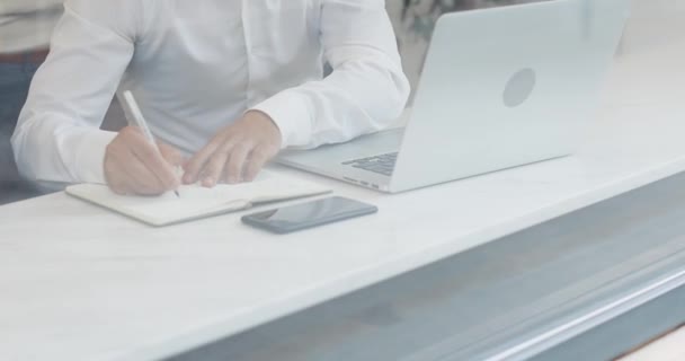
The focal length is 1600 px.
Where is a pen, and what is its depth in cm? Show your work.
Location: (139, 121)
Edges: (124, 91), (179, 196)
Apparent size = sqrt((179 - 124)**2 + (196 - 91)**2) = 119 px
Actual size ~ 12.7 cm
Depth = focal length * actual size / apparent size = 1600 * 12.7 / 119 = 170.8 cm
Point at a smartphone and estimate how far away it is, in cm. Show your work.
Location: (309, 214)
Edges: (243, 222), (374, 205)
Apparent size = sqrt((374 - 243)**2 + (222 - 205)**2) = 132 px
Actual size ~ 13.3 cm
Depth = focal length * actual size / apparent size = 1600 * 13.3 / 132 = 161.2 cm
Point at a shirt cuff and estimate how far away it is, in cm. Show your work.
Location: (288, 117)
Edges: (273, 96), (308, 143)
Apparent size = sqrt((308 - 273)**2 + (143 - 96)**2) = 59 px
Actual size ~ 7.0 cm
Depth = focal length * actual size / apparent size = 1600 * 7.0 / 59 = 189.8 cm
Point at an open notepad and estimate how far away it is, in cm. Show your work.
Location: (197, 199)
Edges: (69, 194), (328, 190)
Apparent size = sqrt((328 - 69)**2 + (194 - 190)**2) = 259 px
Actual size ~ 27.0 cm
Depth = focal length * actual size / apparent size = 1600 * 27.0 / 259 = 166.8 cm
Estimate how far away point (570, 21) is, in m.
1.743
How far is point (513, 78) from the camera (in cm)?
172.9
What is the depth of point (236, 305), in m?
1.376
